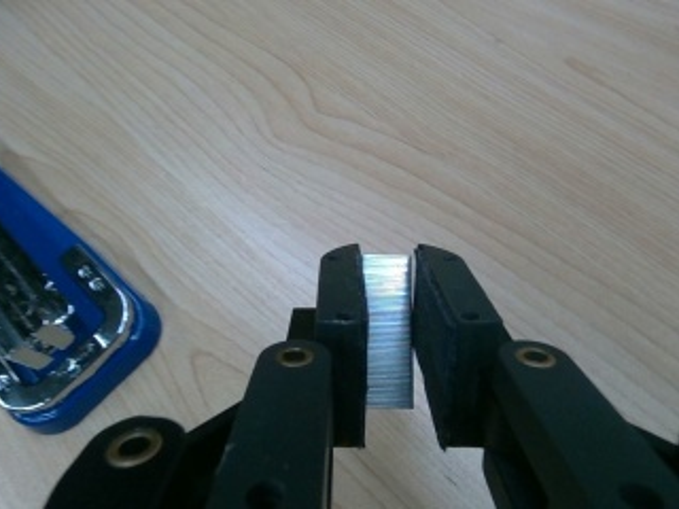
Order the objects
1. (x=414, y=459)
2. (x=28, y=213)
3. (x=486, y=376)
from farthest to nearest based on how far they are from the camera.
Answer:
(x=28, y=213) → (x=414, y=459) → (x=486, y=376)

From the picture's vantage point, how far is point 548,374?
0.065 m

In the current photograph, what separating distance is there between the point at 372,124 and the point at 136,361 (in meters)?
0.144

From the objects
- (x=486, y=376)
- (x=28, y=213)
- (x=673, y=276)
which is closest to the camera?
(x=486, y=376)

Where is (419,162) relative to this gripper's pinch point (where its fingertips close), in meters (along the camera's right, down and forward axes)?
(0.024, -0.048, 0.093)

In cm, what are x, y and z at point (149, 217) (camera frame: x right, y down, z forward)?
(-8.4, -1.6, 20.5)

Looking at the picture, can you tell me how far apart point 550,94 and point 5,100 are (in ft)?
0.927

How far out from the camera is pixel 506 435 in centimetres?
6.8

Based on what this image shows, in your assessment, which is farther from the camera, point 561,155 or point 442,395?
point 561,155

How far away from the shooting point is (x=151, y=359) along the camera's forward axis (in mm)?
174

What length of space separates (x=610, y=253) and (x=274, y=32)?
0.204m

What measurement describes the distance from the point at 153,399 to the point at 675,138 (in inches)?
9.50

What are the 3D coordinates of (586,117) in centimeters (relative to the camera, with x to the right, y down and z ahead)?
(11.4, -6.3, 20.9)

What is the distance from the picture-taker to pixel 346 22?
255mm

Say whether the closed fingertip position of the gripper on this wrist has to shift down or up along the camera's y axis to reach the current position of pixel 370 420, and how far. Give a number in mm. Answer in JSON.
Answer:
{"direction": "down", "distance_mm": 50}

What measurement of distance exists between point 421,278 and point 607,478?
5.1 centimetres

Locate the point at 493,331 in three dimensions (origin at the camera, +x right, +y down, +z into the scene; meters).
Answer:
(0.025, 0.012, 0.074)

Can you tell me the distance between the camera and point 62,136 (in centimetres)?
23.4

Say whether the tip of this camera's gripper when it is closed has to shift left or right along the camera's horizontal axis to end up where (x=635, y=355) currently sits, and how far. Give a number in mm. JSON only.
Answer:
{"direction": "right", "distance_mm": 92}

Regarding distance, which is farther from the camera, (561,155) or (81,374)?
(561,155)

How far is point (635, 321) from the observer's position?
0.163 metres

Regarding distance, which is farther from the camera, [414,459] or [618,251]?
[618,251]

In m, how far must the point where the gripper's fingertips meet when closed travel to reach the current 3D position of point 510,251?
0.089

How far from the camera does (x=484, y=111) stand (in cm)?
21.6

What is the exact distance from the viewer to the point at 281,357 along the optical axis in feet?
0.232

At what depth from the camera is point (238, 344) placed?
174 mm

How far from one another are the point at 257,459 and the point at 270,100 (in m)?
0.208
